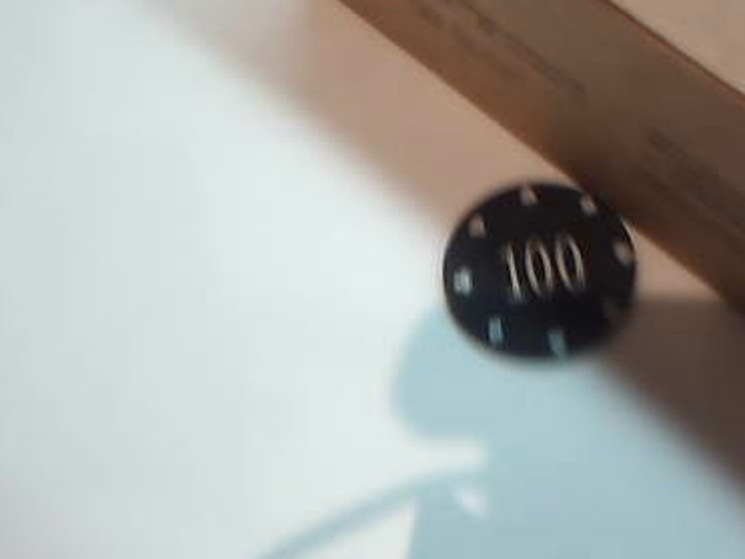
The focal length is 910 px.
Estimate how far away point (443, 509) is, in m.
0.177
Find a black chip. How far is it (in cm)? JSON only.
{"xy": [537, 263], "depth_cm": 18.6}
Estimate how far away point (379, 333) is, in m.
0.189
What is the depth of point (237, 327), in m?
0.195
